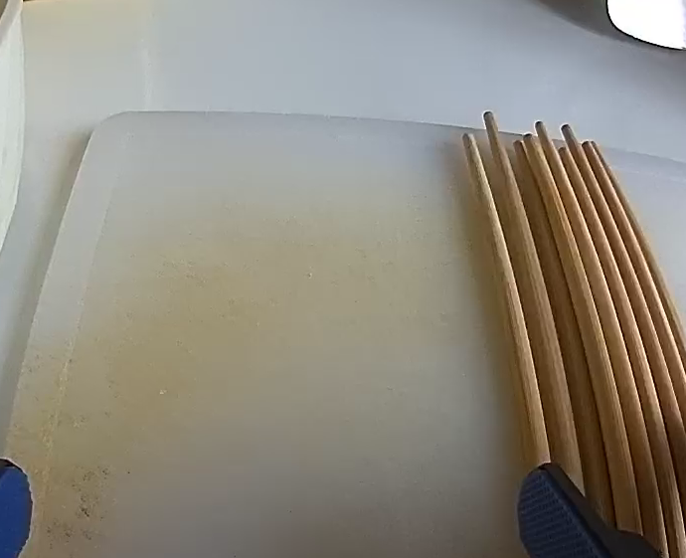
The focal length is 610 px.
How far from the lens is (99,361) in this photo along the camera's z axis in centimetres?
17.0

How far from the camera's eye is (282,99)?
0.257 metres

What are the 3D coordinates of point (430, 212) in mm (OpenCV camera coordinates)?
(32, -24, 221)

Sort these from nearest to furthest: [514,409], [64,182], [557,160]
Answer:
[514,409] → [64,182] → [557,160]

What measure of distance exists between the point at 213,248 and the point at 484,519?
0.120 metres

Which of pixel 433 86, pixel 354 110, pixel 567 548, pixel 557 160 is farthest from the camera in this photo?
pixel 433 86

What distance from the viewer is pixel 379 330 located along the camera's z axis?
18.9cm

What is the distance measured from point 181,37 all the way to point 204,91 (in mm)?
48

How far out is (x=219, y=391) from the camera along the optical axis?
0.171 m

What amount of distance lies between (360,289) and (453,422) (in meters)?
0.052

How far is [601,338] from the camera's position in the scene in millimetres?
190

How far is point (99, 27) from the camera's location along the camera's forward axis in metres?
0.276

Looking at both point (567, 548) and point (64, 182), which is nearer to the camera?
point (567, 548)

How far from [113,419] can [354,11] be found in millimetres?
251

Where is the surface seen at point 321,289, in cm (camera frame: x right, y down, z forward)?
(-0.7, 0.3, 19.5)

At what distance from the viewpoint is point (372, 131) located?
0.242 m

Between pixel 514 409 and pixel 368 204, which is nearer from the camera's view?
pixel 514 409

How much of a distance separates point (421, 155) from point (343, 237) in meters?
0.055

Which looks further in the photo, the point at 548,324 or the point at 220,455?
the point at 548,324

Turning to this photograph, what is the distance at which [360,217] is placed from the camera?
0.215 meters

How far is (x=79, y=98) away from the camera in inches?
9.57

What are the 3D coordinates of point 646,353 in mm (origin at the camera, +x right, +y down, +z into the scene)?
(104, 24, 190)

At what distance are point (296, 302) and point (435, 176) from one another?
81 mm
